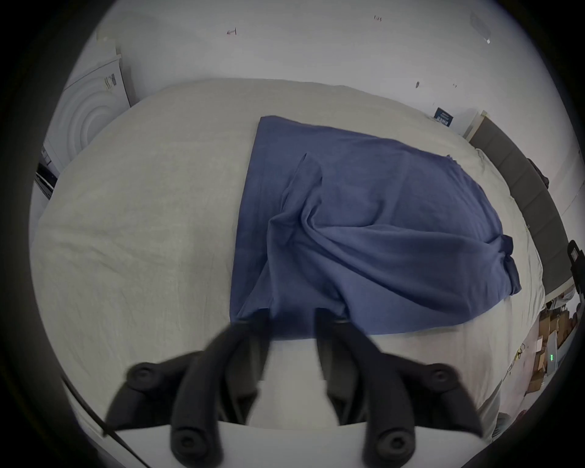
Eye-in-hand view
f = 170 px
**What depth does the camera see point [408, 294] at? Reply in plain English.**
It's roughly 0.148 meters from the lens.

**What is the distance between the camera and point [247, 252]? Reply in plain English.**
It's 0.151 meters away.

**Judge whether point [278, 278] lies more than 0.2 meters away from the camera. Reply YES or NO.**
NO.

